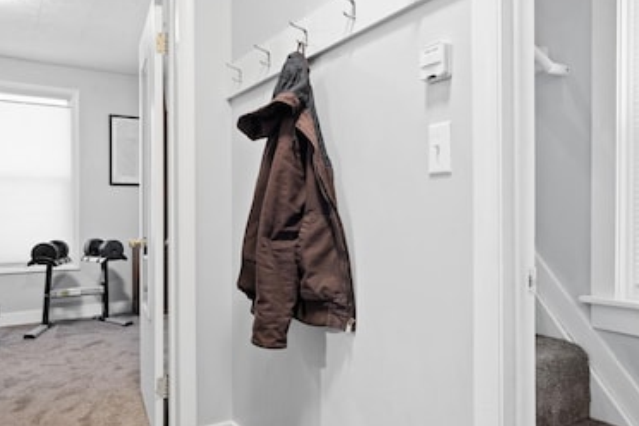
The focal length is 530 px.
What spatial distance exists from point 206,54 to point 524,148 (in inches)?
66.6

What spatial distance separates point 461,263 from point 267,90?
1.21 m

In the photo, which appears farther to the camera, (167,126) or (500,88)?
(167,126)

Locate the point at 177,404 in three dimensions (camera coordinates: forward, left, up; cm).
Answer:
(233, 62, -85)

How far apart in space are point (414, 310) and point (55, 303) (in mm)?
5128

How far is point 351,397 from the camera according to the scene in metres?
1.61

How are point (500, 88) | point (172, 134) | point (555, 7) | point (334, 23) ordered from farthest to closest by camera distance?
point (172, 134) > point (555, 7) > point (334, 23) > point (500, 88)

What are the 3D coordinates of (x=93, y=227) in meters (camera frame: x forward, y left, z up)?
(5.79, 2.42, -0.16)

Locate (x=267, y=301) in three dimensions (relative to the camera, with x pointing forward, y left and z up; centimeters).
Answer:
(161, 16, -27)

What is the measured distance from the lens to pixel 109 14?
4.28 meters

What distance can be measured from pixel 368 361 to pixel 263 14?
4.79ft

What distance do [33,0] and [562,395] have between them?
4.35 metres

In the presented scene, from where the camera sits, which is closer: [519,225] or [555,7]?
[519,225]

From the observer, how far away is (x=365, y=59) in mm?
1573

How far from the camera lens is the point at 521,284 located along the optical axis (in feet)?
3.75

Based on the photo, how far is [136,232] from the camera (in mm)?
6092

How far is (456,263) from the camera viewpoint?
1.25m

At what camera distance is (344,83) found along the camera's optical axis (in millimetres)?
1657

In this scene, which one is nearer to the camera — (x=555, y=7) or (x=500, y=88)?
(x=500, y=88)

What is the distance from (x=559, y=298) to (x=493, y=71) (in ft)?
4.21

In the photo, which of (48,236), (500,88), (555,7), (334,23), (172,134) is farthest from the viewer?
(48,236)

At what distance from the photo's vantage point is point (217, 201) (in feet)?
7.95

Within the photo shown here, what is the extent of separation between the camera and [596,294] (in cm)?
197
